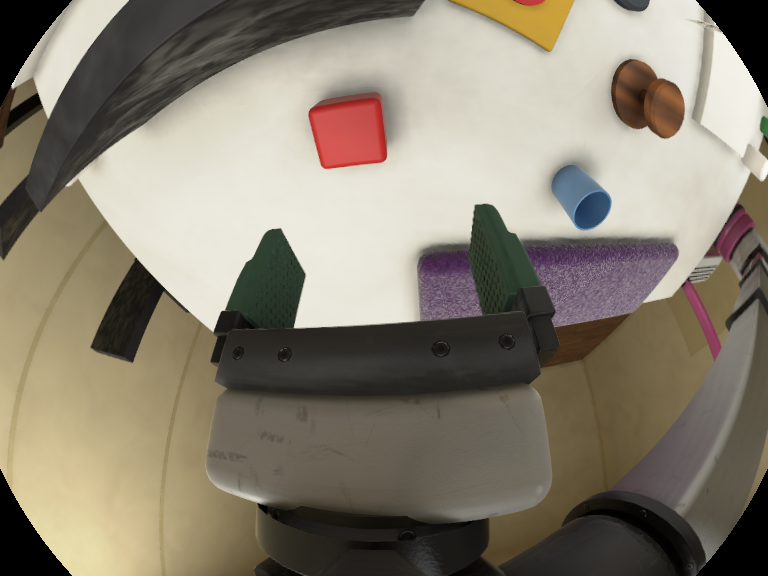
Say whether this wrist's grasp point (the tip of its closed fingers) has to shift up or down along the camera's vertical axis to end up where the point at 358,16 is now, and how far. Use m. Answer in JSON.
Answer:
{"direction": "up", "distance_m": 0.212}

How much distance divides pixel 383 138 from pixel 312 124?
74 mm

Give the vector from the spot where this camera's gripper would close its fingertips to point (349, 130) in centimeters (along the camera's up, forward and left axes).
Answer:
(13.4, 9.2, 3.2)

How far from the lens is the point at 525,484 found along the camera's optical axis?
0.038 meters

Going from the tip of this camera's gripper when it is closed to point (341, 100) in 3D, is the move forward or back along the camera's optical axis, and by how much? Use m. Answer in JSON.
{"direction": "forward", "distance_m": 0.078}

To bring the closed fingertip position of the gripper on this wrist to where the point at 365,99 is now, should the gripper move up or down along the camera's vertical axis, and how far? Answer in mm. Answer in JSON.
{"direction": "up", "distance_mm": 157}

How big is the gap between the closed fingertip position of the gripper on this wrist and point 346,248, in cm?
30.8

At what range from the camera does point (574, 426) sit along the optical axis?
8.518 ft

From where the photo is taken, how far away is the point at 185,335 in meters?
1.421

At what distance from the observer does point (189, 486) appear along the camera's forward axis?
1036mm

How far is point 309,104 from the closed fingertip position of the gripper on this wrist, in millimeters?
236

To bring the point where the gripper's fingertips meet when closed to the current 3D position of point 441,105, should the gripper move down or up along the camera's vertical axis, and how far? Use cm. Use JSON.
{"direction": "up", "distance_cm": 18.8}

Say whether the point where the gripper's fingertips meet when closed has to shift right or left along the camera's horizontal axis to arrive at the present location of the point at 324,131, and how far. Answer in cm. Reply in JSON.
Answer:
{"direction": "left", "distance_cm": 5.8}

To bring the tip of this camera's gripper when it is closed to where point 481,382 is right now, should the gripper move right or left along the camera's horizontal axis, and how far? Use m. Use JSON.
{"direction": "right", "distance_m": 0.026}

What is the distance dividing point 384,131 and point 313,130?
0.239 ft

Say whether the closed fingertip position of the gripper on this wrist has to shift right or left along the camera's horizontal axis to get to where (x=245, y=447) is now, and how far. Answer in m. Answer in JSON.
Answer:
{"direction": "left", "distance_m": 0.033}

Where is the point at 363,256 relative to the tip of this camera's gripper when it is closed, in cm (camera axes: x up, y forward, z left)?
(3.1, 31.4, 3.3)

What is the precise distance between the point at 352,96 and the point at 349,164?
0.078m

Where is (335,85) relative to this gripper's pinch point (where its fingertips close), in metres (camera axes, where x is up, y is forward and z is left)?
(0.204, 0.092, 0.052)

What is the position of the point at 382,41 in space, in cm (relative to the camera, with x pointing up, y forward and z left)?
(25.8, 18.0, 0.2)
